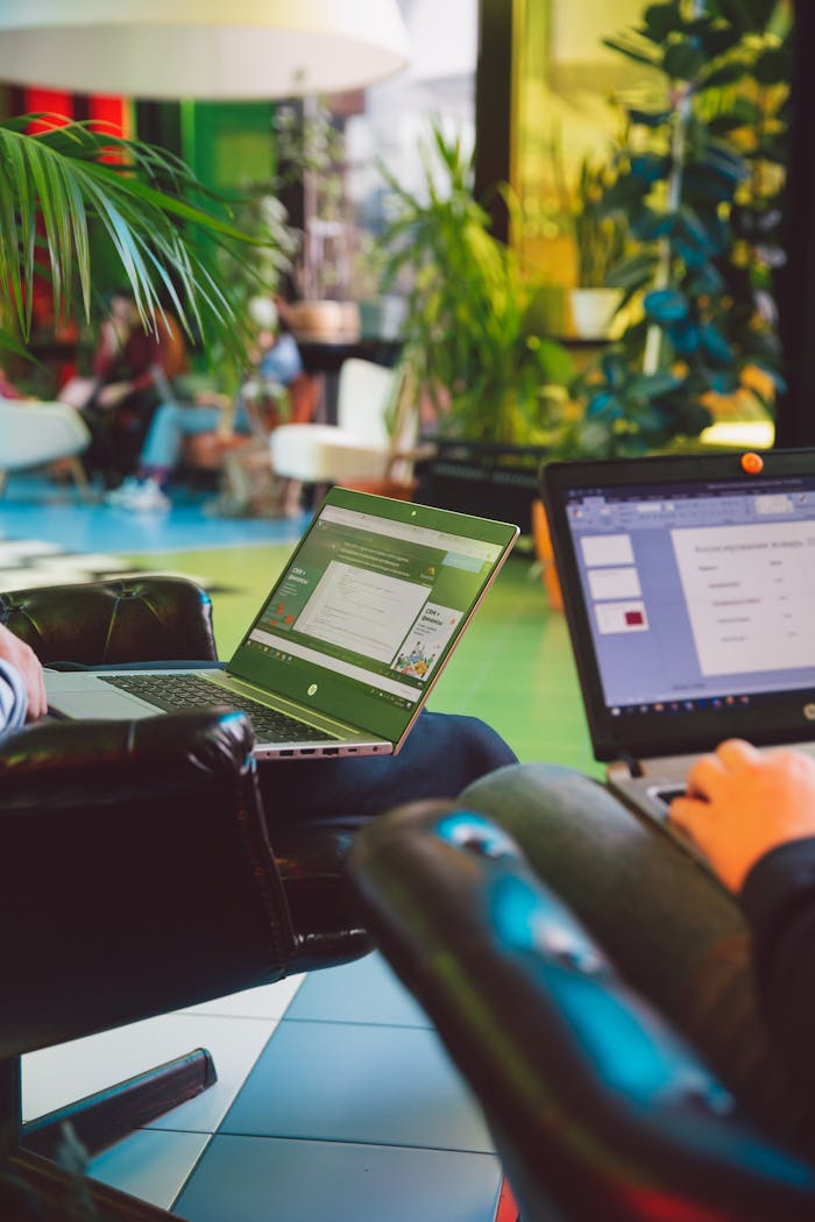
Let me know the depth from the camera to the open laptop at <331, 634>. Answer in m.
1.88 metres.

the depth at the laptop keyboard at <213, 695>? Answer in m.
1.89 metres.

